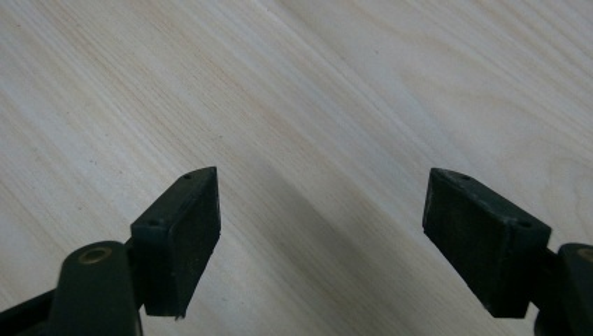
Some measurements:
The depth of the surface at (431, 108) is 0.138 m.
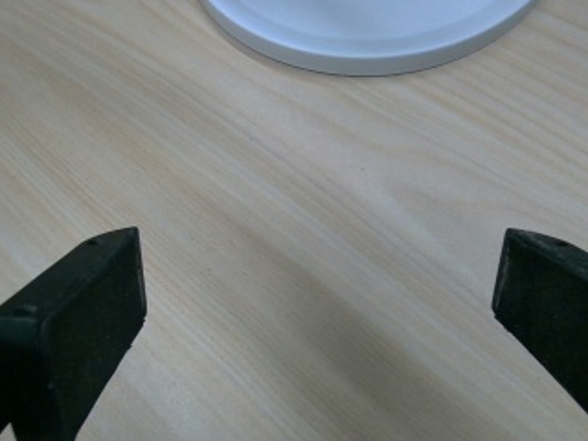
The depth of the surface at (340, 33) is 0.194 m.
